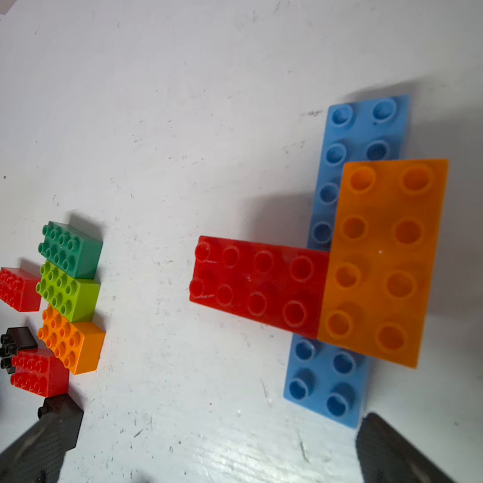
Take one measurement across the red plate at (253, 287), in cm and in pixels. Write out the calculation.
Actual size ≈ 3.0 cm
Edges: (251, 319), (263, 244)
Size in pixels = √((263 − 251)² + (319 − 244)²) = 76 px
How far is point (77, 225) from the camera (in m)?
0.287
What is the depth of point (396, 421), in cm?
12.8
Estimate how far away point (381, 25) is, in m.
0.146
